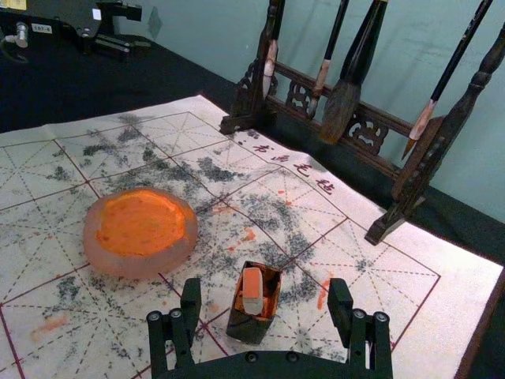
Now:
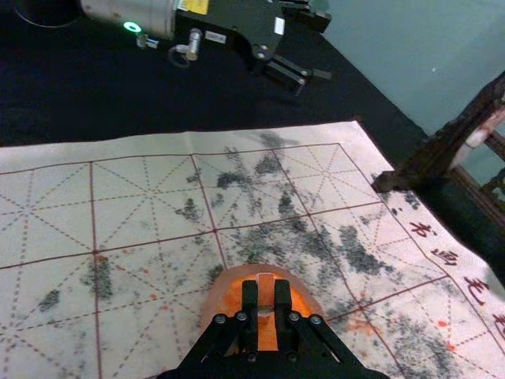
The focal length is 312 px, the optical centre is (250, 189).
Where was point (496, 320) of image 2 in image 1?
[318, 182]
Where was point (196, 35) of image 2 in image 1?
[21, 27]
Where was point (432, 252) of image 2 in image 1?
[272, 159]
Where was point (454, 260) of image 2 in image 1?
[287, 158]
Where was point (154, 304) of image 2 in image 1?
[38, 237]
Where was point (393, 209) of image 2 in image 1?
[239, 142]
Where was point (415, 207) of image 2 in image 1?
[256, 137]
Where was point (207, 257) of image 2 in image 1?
[83, 199]
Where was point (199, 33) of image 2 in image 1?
[24, 26]
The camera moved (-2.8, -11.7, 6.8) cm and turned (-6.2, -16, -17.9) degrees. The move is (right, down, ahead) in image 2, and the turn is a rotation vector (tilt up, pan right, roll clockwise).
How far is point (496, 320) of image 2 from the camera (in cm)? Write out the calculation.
In image 1: (318, 182)
Lens distortion: small
Without the rotation = (318, 182) rotated by (6.2, 16, 17.9) degrees = (421, 184)
Shift in y = 184 - 320 = -136 px
Pixels from centre = 184 - 189 = -5 px
Depth = (focal length · move down - pixels from centre · move ahead) / shift = (312 · (-11.7) - (-5) · 6.8) / (-136) = (-3650.4 - (-34)) / (-136) = -3616.4 / (-136) = 26.6 cm
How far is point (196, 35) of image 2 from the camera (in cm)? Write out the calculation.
In image 1: (21, 27)
Lens distortion: small
Without the rotation = (21, 27) rotated by (6.2, 16, 17.9) degrees = (182, -41)
Shift in y = -41 - 35 = -76 px
Pixels from centre = -41 - 189 = -230 px
Depth = (focal length · move down - pixels from centre · move ahead) / shift = (312 · (-11.7) - (-230) · 6.8) / (-76) = (-3650.4 - (-1564)) / (-76) = -2086.4 / (-76) = 27.5 cm
